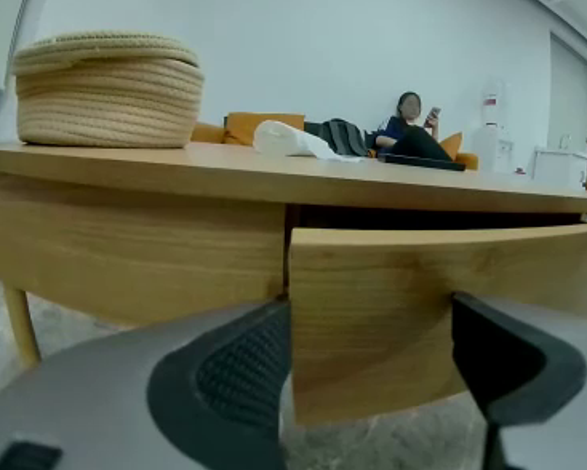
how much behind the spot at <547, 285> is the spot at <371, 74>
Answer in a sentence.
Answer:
That's about 141 centimeters.
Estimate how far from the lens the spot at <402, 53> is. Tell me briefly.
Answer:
142 centimeters.
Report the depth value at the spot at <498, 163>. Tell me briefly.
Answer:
Roughly 148 centimeters.
